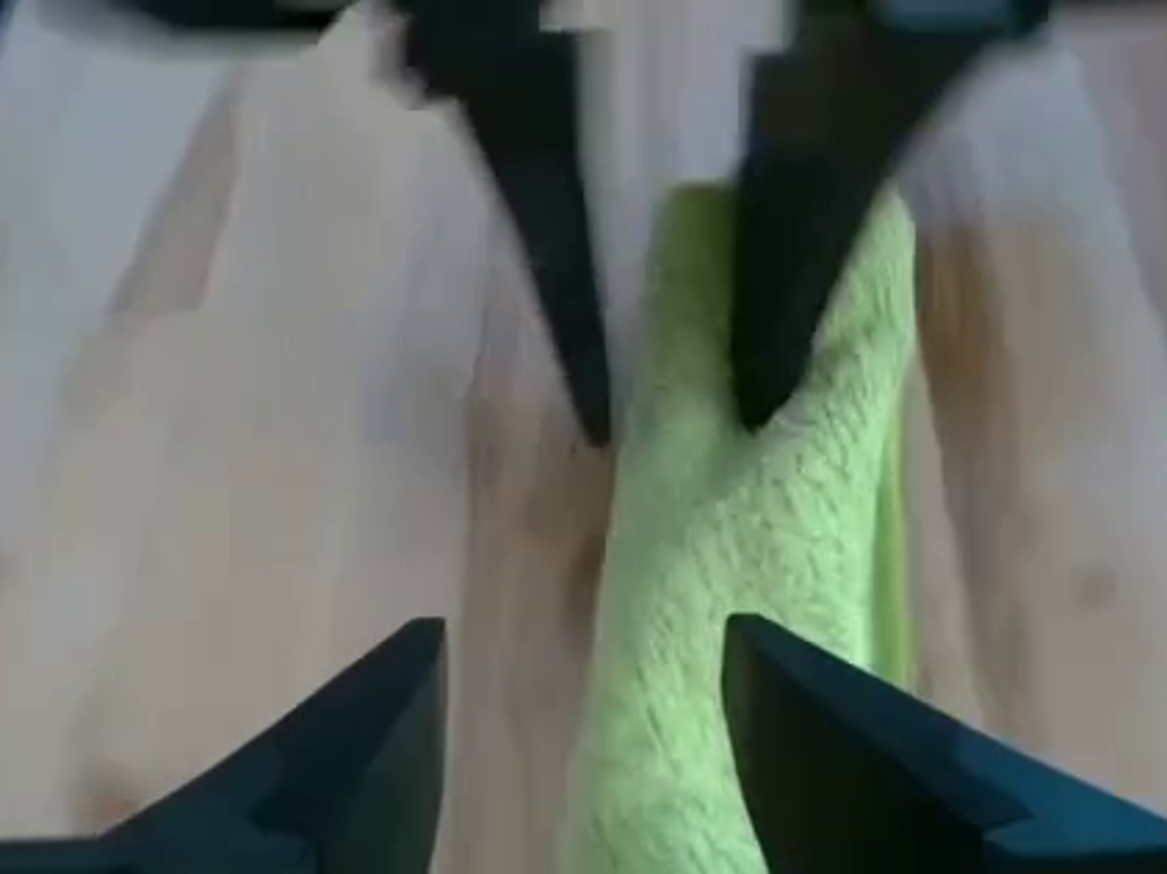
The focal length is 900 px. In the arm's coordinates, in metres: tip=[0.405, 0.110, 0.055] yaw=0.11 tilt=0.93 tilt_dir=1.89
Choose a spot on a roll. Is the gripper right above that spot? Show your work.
Roll: at (701, 748)
Going straight down, the gripper lands at: (642, 754)
Error right in the image ≈ 0.010 m
Error up in the image ≈ 0.001 m
Image right, in the arm's axes = (cos(yaw), sin(yaw)) = (cos(0.11), sin(0.11)) = (0.994, 0.110)
Image up, in the arm's axes = (-sin(yaw), cos(yaw)) = (-0.110, 0.994)
Move = error right × image right + error up × image up = 0.010 × (0.994, 0.110) + 0.001 × (-0.110, 0.994) = (0.010, 0.002) m
Target = tip + move = (0.405, 0.110) + (0.010, 0.002) = (0.415, 0.112) m
Length of the move = √(0.010² + 0.002²) = 0.010 m
Lined up (within 0.02 m)? 0.010 < 0.02, so yes
